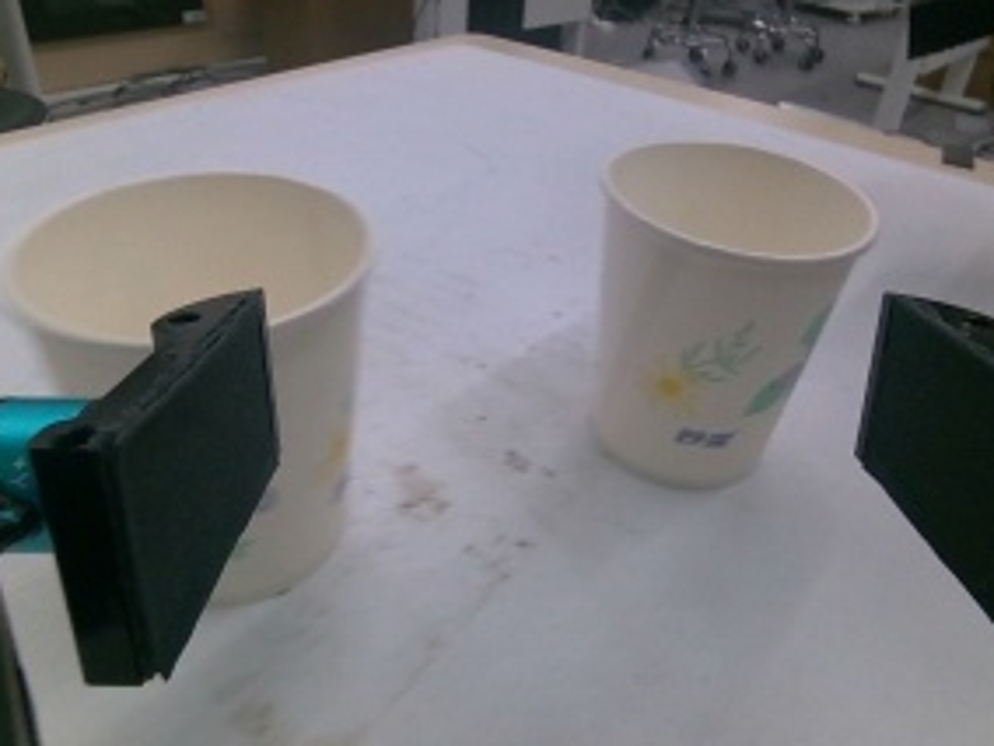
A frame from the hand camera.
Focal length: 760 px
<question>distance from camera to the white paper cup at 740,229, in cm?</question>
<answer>Roughly 22.7 centimetres from the viewpoint.</answer>
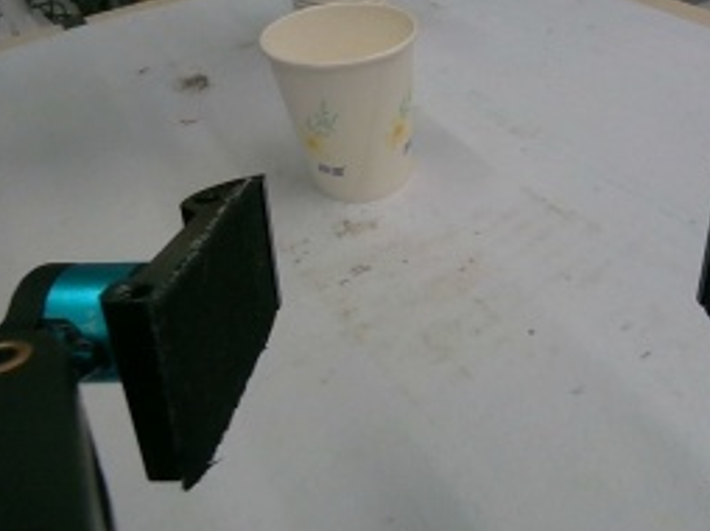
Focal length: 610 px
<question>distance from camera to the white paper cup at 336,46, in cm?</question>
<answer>Roughly 31.1 centimetres from the viewpoint.</answer>
